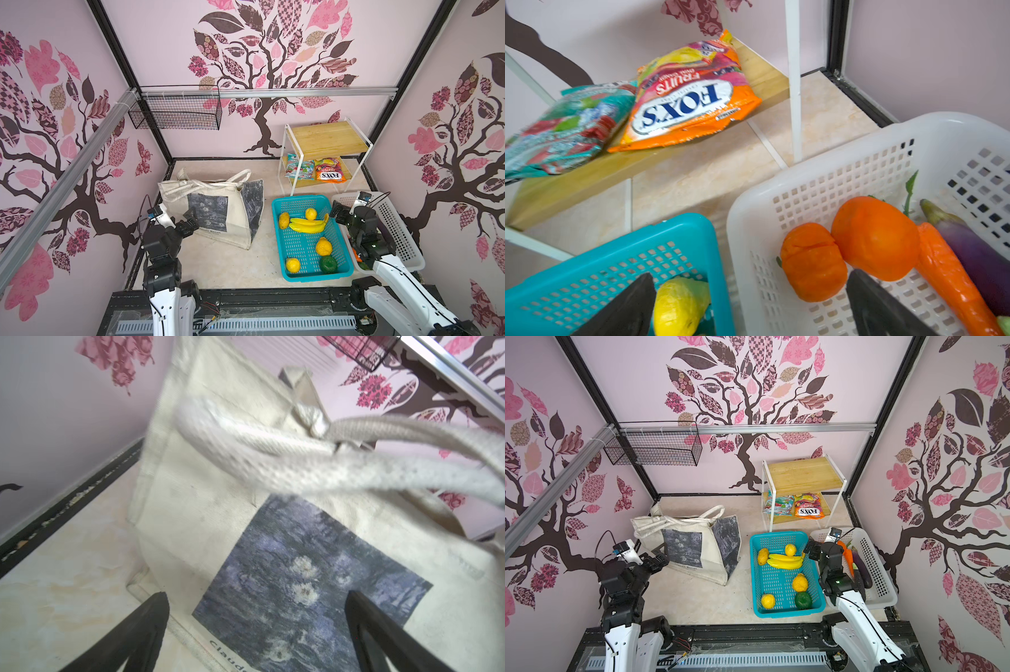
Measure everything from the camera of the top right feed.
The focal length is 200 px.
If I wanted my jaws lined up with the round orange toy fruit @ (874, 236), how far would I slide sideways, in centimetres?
About 11.2 centimetres to the right, I think.
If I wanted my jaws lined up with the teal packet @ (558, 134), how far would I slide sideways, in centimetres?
About 17.7 centimetres to the left, I think.
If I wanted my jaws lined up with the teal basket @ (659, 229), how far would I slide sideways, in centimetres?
About 8.9 centimetres to the left, I think.
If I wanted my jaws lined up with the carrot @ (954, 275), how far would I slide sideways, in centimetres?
About 18.6 centimetres to the right, I think.
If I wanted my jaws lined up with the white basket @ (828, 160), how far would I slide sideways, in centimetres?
About 8.2 centimetres to the right, I think.
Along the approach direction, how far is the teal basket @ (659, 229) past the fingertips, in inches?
3.5 inches along the approach axis.
